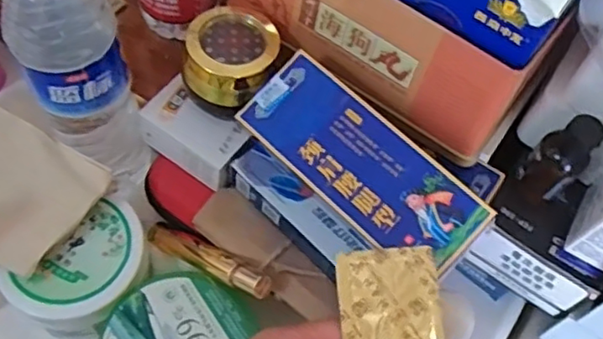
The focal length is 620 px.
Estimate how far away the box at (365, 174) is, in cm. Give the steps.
Edge pixels: (264, 83), (462, 252)
True size ≈ 15.4 cm
Size in the image = √((462 − 264)² + (252 − 83)²) = 260 px
Distance from the camera = focal length × true size / size in the image = 620 × 15.4 / 260 = 36.7 cm
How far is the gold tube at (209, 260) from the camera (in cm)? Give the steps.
Edge pixels: (150, 228), (271, 291)
True size ≈ 9.3 cm
Size in the image = √((271 − 150)² + (291 − 228)²) = 136 px
Distance from the camera = focal length × true size / size in the image = 620 × 9.3 / 136 = 42.4 cm
